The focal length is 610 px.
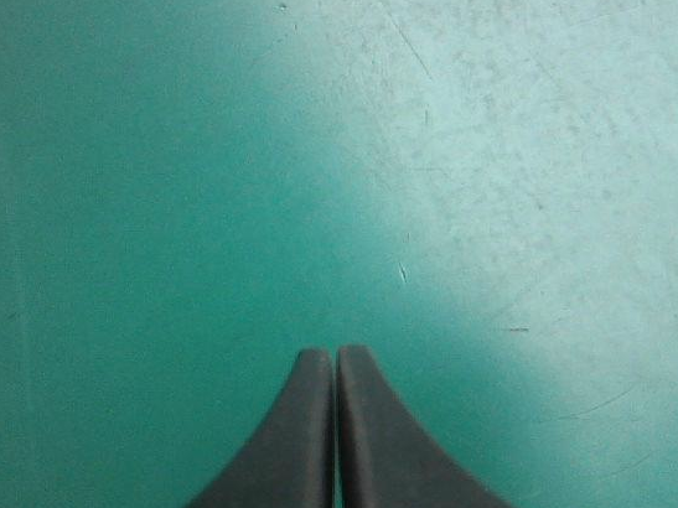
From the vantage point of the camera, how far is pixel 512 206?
25.8 centimetres

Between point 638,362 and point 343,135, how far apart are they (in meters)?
0.152

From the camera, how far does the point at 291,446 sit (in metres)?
0.082

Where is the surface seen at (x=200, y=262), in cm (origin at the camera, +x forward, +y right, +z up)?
(28.6, -6.5, -0.4)

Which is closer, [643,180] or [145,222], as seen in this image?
[643,180]

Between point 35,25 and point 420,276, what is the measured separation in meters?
0.241

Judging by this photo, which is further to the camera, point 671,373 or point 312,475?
point 671,373

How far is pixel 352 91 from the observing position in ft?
0.911

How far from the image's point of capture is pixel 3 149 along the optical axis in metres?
0.316

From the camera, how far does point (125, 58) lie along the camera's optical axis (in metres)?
0.305

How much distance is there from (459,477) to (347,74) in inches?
9.12

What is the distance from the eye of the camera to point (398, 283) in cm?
26.5

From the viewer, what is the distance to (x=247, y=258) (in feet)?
0.922

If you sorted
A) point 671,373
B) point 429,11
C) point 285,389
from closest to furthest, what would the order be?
1. point 285,389
2. point 671,373
3. point 429,11

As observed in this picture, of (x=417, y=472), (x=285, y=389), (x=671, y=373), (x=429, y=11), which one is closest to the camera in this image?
(x=417, y=472)

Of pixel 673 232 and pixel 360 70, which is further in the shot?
pixel 360 70

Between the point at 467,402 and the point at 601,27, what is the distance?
16.5 centimetres

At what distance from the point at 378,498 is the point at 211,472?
226mm

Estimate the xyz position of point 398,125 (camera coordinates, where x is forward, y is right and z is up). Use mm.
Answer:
(272, 26, 57)

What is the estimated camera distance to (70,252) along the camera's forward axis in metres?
0.301

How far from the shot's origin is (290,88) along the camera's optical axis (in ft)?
0.933

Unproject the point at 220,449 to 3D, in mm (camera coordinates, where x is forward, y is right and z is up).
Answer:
(276, -53, -87)

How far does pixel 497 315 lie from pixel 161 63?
0.654ft
